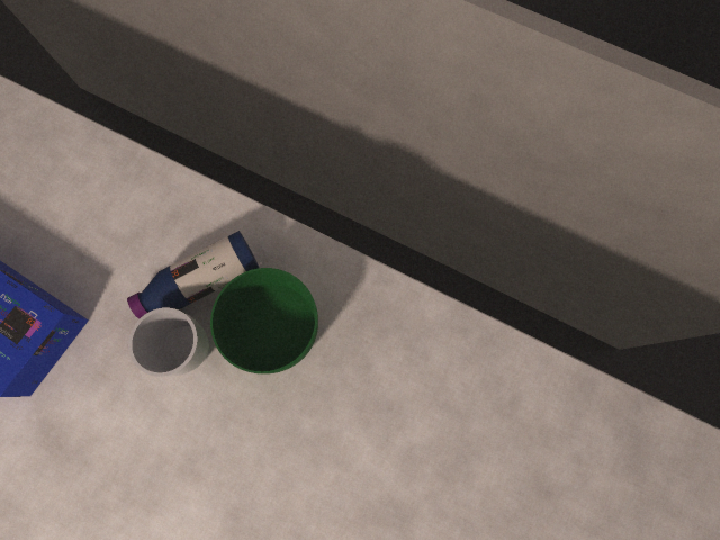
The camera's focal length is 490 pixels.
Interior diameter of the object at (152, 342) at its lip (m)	0.066
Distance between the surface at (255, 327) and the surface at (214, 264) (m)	0.092
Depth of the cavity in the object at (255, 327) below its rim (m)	0.059
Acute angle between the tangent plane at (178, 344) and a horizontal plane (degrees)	0
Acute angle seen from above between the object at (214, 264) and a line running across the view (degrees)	29
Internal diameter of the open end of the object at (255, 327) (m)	0.113
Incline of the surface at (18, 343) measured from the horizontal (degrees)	0
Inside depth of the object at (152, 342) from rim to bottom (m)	0.069
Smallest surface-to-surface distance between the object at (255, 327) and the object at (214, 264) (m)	0.012
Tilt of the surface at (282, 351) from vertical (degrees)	90
